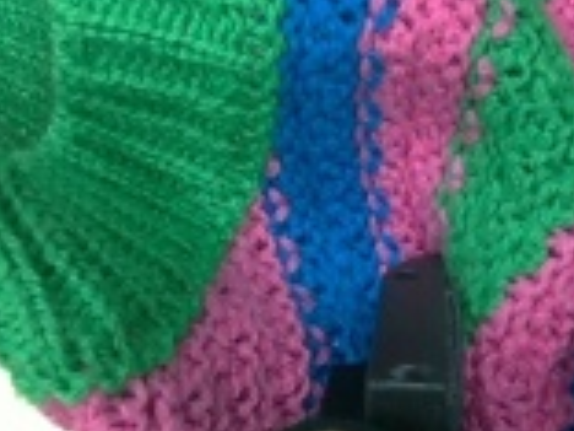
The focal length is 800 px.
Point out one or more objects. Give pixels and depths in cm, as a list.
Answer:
- knit (520, 278): 8.5 cm

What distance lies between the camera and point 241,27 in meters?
0.097

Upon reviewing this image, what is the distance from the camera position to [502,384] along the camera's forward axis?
8.3 centimetres

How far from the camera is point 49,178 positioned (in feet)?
0.320

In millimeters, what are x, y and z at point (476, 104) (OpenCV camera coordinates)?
(22, -13, 93)

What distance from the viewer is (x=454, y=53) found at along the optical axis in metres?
0.092

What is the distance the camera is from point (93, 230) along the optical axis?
95 millimetres

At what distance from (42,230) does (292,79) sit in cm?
3.3

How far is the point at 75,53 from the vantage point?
10.1 centimetres

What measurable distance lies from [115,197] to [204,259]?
1.2 cm

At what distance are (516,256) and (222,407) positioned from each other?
3.7 centimetres

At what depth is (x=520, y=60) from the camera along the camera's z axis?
9.1 centimetres

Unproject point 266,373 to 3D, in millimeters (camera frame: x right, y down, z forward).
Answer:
(-2, 18, 93)

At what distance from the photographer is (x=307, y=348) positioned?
0.309 feet
